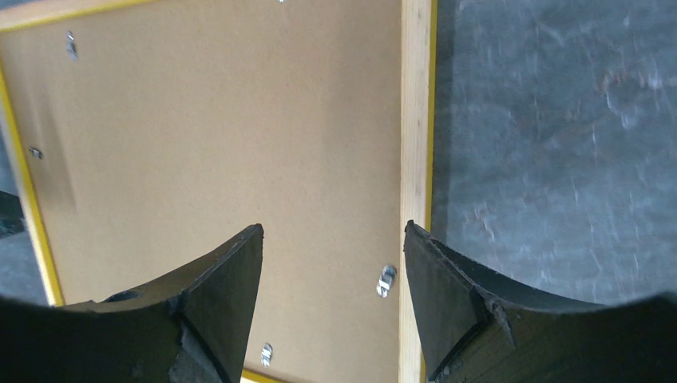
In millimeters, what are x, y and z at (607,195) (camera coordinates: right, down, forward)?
(140, 1, 176)

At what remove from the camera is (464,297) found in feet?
0.259

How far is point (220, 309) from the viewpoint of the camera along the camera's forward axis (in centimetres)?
9.2

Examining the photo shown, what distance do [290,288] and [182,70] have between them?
7.55 inches

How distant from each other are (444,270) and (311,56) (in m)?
0.175

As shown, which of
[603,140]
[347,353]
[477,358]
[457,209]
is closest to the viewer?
[477,358]

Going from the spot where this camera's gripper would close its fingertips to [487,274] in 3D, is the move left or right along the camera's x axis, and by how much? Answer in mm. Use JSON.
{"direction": "right", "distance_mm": 41}

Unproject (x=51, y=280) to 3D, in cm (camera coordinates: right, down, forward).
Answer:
(-35.3, 10.9, 42.3)

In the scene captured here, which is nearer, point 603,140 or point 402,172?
point 603,140

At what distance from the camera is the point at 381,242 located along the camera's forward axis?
9.24 inches

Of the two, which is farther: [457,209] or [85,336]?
[457,209]

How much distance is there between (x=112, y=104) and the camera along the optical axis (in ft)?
1.019

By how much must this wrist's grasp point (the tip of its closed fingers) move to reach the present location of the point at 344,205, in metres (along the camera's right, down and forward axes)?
(0.007, -0.008, 0.089)

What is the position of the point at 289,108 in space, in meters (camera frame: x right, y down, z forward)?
(-0.033, -0.058, 0.238)

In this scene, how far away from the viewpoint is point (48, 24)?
1.051ft

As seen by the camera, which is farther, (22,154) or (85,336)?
(22,154)

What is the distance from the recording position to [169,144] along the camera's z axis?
0.292 meters

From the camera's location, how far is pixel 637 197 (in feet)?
0.564

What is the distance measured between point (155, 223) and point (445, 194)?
0.267 metres

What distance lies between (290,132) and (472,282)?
184 millimetres

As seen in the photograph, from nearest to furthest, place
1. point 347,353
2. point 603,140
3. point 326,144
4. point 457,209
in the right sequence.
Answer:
1. point 603,140
2. point 457,209
3. point 326,144
4. point 347,353

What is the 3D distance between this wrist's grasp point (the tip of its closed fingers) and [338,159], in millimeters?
92

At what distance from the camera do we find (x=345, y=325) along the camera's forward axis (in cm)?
26.5

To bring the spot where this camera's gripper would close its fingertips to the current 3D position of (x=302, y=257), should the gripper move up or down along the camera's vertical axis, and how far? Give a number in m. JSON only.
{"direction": "down", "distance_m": 0.033}

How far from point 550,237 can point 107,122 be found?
36.9cm

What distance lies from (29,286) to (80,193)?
21.4cm

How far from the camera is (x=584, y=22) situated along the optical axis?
163mm
